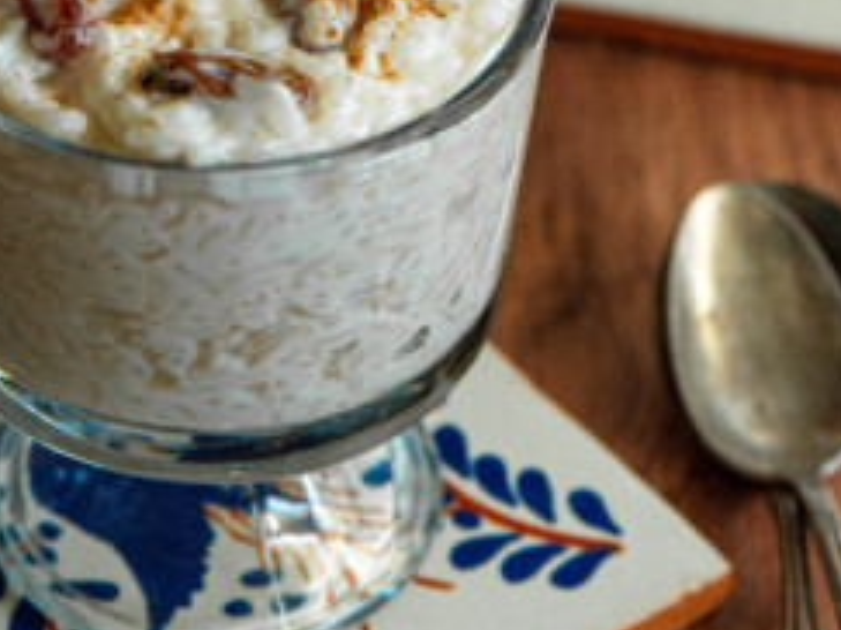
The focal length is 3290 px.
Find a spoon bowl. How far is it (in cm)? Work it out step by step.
Location: (766, 340)
Opposite edges: (718, 185), (811, 472)
Size in pixels = √((811 − 718)² + (472 − 185)²) = 302 px
Actual size ≈ 4.4 cm
Distance = focal length × actual size / size in pixels = 3290 × 4.4 / 302 = 47.9 cm
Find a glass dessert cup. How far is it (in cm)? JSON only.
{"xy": [212, 330], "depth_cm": 38.3}
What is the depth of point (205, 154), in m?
0.37
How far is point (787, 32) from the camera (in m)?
0.54
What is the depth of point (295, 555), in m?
0.45
